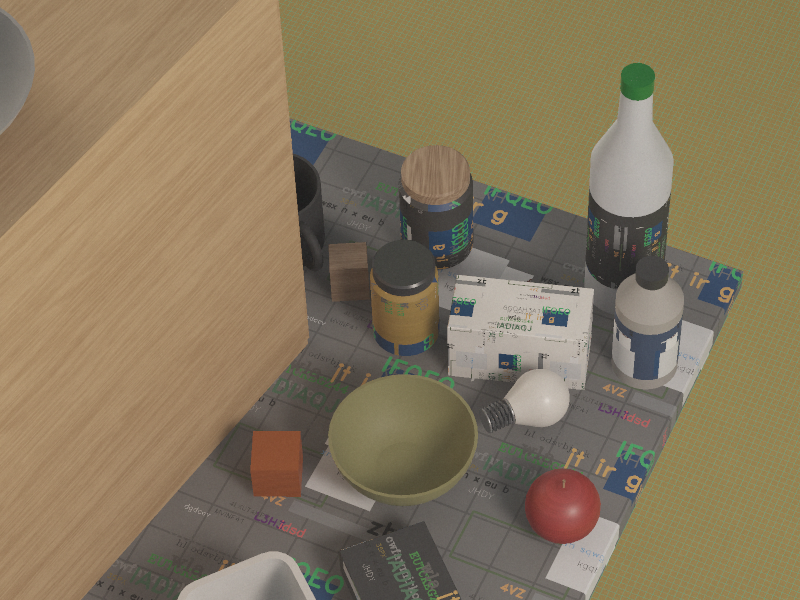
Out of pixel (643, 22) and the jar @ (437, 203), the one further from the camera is pixel (643, 22).
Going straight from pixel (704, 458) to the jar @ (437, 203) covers 90 centimetres.
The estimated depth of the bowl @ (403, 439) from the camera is 238 centimetres.
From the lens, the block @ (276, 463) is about 232 centimetres away.
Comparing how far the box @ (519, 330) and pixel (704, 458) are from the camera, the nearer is the box @ (519, 330).
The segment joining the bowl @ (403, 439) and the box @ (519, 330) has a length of 15 centimetres.
